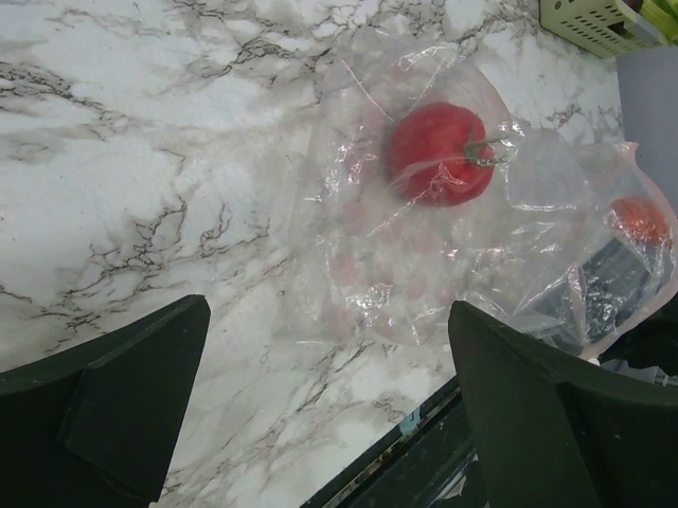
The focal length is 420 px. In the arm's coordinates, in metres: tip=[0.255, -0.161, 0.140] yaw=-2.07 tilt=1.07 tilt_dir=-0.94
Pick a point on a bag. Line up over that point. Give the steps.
Bag: pixel (424, 264)
Spot straight below the gripper: (202, 297)
Gap right in the image ≈ 0.197 m
Gap up in the image ≈ 0.022 m
Image right, in the arm's axes = (cos(yaw), sin(yaw)) = (cos(-2.07), sin(-2.07)) = (-0.479, -0.878)
Image up, in the arm's axes = (-sin(yaw), cos(yaw)) = (0.878, -0.479)
Move = gap right × image right + gap up × image up = 0.197 × (-0.479, -0.878) + 0.022 × (0.878, -0.479) = (-0.075, -0.184) m
Target = tip + move = (0.255, -0.161) + (-0.075, -0.184) = (0.180, -0.345) m
Length of the move = √((-0.075)² + (-0.184)²) = 0.199 m
Lined up already (within 0.02 m)? 0.199 ≥ 0.02, so no
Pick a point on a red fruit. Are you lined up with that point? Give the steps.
Red fruit: pixel (440, 153)
Spot straight below the gripper: (202, 297)
Gap right in the image ≈ 0.145 m
Gap up in the image ≈ 0.098 m
Image right, in the arm's axes = (cos(yaw), sin(yaw)) = (cos(-2.07), sin(-2.07)) = (-0.479, -0.878)
Image up, in the arm's axes = (-sin(yaw), cos(yaw)) = (0.878, -0.479)
Move = gap right × image right + gap up × image up = 0.145 × (-0.479, -0.878) + 0.098 × (0.878, -0.479) = (0.017, -0.174) m
Target = tip + move = (0.255, -0.161) + (0.017, -0.174) = (0.272, -0.335) m
Length of the move = √(0.017² + (-0.174)²) = 0.175 m
Lined up (within 0.02 m)? 0.175 ≥ 0.02, so no
